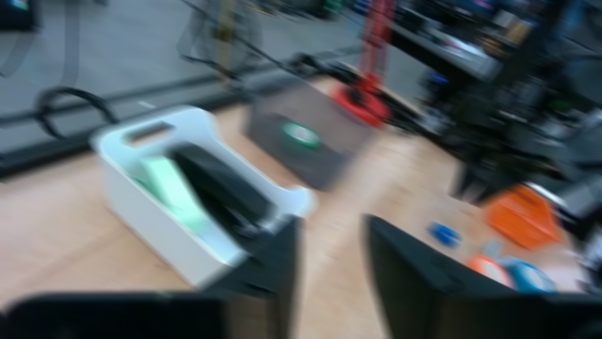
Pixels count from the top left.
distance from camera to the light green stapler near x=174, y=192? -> 0.303 metres
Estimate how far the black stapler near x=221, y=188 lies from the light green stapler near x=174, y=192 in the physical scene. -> 0.050 metres
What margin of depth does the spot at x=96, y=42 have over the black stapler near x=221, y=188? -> 1.745 metres
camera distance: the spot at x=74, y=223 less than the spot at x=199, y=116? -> Yes
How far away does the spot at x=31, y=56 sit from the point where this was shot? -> 1.724 metres
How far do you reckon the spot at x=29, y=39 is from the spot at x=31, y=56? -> 0.222 metres
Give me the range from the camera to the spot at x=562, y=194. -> 1.086 metres
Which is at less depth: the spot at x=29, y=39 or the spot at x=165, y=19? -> The spot at x=29, y=39
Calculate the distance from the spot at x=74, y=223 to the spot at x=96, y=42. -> 2.345 metres
